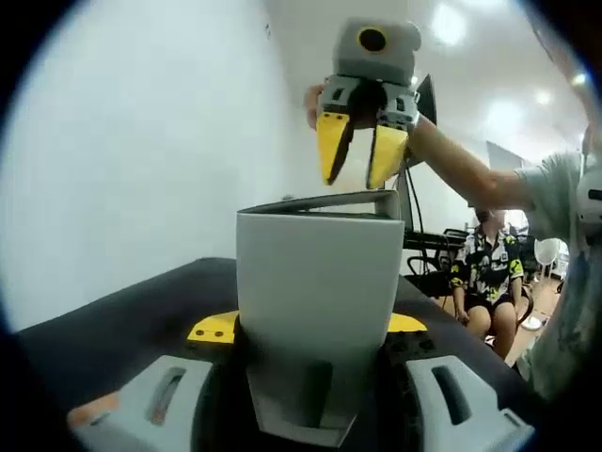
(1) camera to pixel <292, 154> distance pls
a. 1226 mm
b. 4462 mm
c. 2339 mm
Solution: c. 2339 mm
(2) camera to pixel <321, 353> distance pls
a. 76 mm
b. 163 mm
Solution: a. 76 mm
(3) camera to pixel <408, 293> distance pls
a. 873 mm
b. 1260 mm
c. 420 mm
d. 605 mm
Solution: c. 420 mm
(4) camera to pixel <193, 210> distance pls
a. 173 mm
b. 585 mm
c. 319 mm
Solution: b. 585 mm
